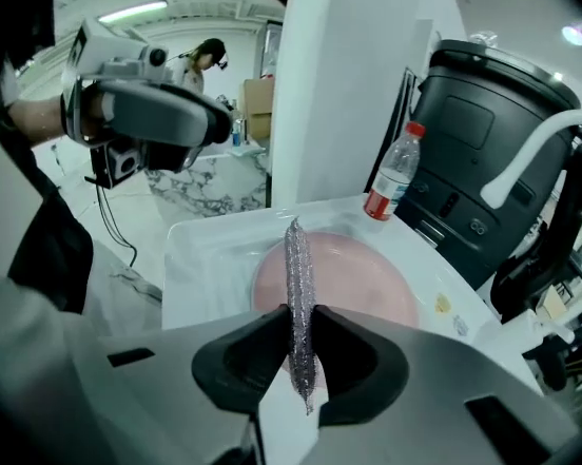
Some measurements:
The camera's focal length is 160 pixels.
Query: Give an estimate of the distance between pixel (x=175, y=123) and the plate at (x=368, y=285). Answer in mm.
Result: About 315 mm
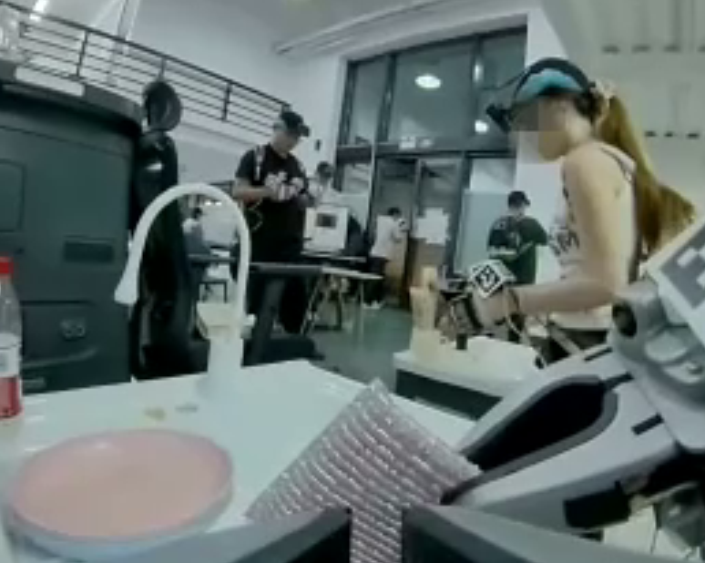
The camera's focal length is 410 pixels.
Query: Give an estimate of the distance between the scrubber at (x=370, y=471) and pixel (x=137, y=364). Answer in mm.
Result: About 1181 mm
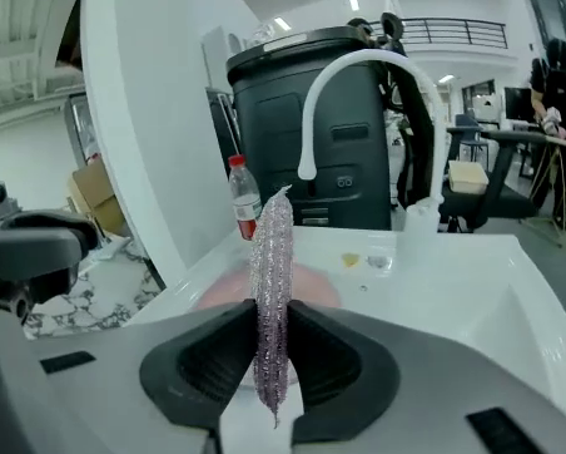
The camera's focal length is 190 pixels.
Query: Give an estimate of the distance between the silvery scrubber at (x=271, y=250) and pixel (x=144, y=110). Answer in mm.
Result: About 424 mm
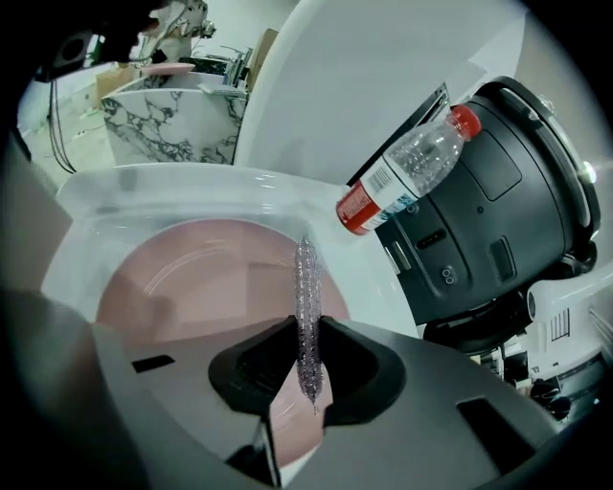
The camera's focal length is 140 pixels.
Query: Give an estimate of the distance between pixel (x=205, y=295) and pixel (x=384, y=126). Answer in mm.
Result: About 384 mm
